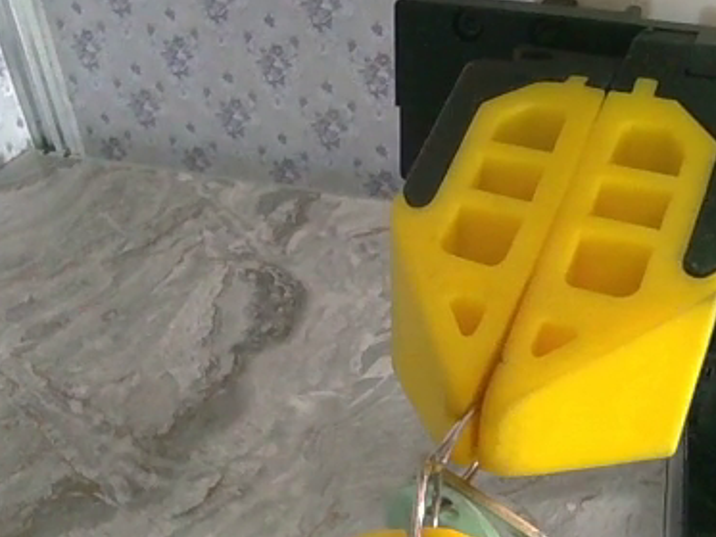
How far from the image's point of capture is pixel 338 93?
79.9cm

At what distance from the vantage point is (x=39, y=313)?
0.629 m

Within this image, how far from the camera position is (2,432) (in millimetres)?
521

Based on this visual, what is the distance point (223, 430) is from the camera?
20.15 inches

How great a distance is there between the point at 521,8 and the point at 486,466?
92 mm

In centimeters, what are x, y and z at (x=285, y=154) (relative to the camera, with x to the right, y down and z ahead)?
(-8.2, -12.9, 86.4)

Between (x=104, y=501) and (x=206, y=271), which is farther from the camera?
(x=206, y=271)

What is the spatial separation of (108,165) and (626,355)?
81.5 centimetres

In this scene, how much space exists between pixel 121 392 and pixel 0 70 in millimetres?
513

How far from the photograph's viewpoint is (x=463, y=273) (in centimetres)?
11.0

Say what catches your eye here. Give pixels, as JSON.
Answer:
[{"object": "silvery key", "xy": [459, 503]}]

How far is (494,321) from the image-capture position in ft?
0.341

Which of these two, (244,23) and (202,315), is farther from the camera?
(244,23)

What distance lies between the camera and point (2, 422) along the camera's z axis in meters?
0.528

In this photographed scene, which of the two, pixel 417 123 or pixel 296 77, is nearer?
pixel 417 123

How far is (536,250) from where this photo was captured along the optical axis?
109mm

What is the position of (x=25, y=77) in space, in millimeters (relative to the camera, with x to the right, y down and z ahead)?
(-385, -221, 897)

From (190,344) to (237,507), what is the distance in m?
0.165
